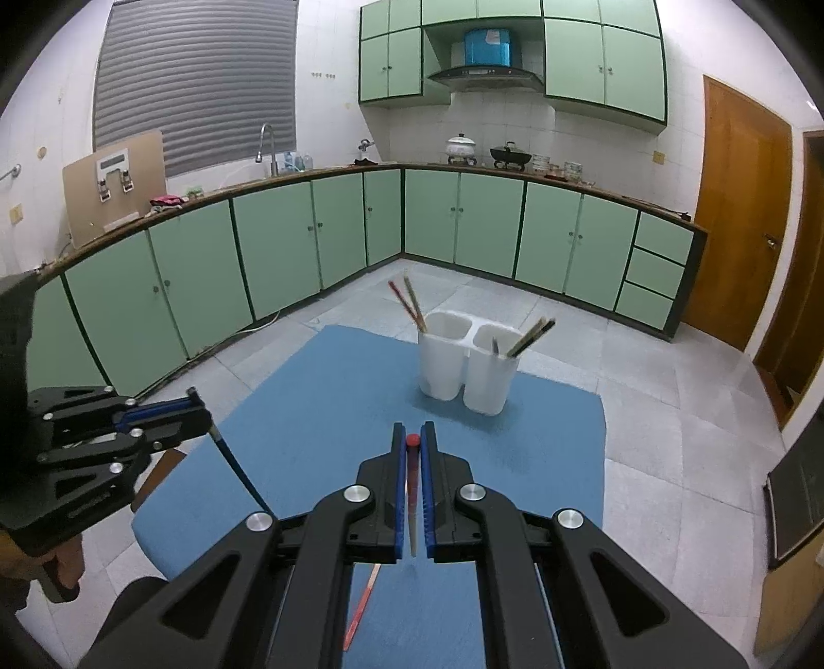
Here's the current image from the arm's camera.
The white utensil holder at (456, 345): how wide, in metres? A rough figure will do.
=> 0.14
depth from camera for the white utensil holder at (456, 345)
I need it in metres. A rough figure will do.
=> 0.43
